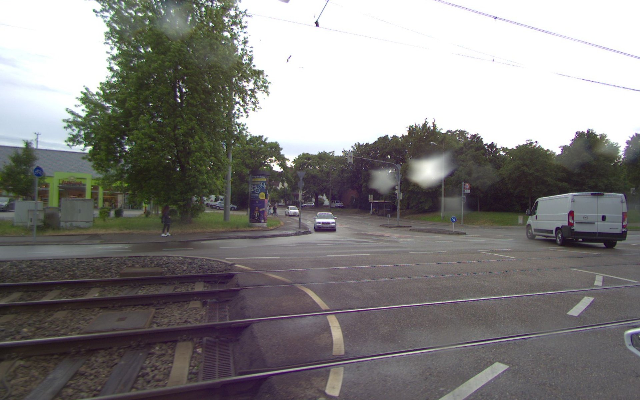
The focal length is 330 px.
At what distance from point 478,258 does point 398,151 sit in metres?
49.6

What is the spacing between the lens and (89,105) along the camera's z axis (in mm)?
15361

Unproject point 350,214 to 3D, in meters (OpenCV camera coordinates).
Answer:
(4.63, 1.88, 53.70)

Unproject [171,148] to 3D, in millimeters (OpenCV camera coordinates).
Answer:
(-7703, -2618, 16694)

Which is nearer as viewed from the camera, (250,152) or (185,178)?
(185,178)

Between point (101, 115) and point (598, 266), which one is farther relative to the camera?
point (101, 115)

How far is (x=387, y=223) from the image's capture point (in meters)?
30.3

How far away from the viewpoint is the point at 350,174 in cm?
6654

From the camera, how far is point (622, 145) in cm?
4626

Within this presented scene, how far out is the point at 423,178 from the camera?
1919 inches

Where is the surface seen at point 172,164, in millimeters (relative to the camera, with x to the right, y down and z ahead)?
(-8584, -2076, 18839)

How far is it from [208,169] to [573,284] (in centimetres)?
1802

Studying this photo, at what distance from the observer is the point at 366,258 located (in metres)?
9.15

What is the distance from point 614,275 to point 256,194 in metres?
19.9

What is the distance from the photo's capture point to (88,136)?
16.4m

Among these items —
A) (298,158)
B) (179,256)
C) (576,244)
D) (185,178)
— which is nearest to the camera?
(179,256)

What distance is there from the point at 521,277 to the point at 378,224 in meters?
25.0

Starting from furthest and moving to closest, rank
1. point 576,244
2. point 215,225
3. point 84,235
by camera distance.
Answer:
point 215,225
point 84,235
point 576,244

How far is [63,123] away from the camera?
16.3 metres

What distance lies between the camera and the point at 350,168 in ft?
215

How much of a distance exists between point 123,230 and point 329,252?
11910 millimetres

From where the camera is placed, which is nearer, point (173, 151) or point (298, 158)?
point (173, 151)

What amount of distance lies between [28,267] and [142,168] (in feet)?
42.2
